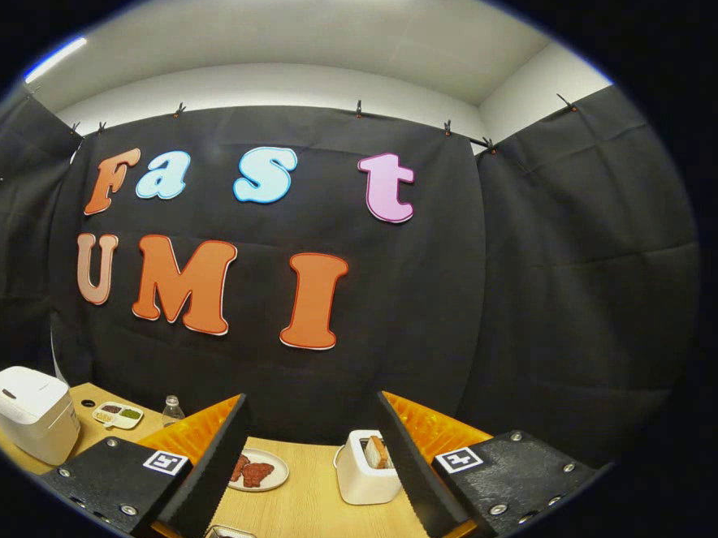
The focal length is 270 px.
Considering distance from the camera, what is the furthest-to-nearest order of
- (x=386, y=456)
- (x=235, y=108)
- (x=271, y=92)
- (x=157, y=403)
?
(x=271, y=92) > (x=235, y=108) > (x=157, y=403) > (x=386, y=456)

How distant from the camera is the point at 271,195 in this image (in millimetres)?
723

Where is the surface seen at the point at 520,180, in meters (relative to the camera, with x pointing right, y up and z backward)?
(0.592, 0.357, -0.755)

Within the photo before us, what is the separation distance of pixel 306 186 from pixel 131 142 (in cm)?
84.0

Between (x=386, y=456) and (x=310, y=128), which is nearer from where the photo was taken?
(x=386, y=456)

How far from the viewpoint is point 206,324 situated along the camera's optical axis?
2.095 ft

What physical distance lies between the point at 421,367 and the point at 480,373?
0.623ft

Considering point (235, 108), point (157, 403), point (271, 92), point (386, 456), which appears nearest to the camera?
point (386, 456)

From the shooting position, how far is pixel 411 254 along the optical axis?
77.2 centimetres

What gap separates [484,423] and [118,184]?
1552 mm

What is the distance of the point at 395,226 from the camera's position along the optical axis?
77.8 centimetres

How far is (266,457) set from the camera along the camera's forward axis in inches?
18.67

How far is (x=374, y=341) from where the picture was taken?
0.713 meters

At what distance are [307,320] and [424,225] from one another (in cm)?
48.4

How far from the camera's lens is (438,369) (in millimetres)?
728

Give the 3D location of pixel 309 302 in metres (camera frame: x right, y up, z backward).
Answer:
(-0.135, -0.104, -0.700)

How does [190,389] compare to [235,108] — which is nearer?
[190,389]

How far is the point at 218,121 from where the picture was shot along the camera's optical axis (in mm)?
730

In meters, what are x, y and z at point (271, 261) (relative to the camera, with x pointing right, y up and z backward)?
(-0.241, 0.024, -0.696)

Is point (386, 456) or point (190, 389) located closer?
point (386, 456)

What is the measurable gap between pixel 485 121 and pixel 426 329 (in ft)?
7.506

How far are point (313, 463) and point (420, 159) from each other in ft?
3.714

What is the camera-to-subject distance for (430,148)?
2.862ft
